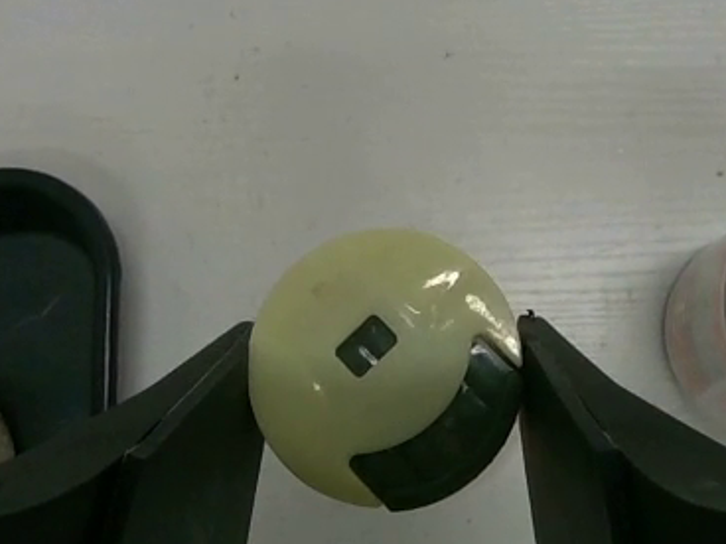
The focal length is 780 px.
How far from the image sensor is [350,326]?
128 millimetres

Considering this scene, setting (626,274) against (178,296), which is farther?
(178,296)

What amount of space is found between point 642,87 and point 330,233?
0.359ft

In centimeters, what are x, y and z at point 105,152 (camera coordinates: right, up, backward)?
(-8.6, 4.0, -26.4)

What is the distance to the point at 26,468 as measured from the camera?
0.277 ft

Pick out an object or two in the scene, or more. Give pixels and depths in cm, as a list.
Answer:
- yellow-capped bottle (373, 379): 12.5 cm

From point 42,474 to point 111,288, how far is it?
15.6 centimetres

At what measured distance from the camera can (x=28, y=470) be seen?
0.08 m

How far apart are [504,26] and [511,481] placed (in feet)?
0.47

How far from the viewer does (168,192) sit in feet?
0.84

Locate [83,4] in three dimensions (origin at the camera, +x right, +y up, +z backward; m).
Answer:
(-0.098, 0.094, -0.275)

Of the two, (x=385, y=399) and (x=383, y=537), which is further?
(x=383, y=537)

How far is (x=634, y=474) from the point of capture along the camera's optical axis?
2.90 inches

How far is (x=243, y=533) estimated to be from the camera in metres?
0.12

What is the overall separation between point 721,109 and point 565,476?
18.2cm

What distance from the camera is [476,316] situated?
12.7 centimetres

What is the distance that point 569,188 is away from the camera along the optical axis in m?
0.24

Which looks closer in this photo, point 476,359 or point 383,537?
point 476,359
